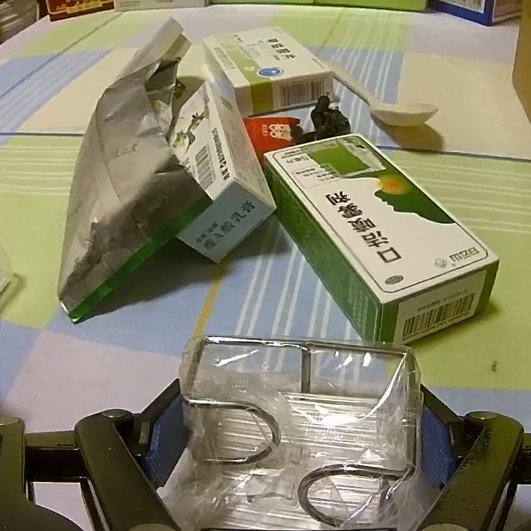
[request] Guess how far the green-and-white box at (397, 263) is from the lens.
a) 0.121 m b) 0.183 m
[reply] b) 0.183 m
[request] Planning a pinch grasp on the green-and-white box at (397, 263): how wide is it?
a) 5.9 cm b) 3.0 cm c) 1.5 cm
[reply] a) 5.9 cm
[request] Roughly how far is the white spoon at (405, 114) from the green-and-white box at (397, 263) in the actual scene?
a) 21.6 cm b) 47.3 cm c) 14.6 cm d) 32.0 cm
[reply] c) 14.6 cm
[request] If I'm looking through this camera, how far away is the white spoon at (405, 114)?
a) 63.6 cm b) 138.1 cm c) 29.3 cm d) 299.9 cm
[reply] c) 29.3 cm
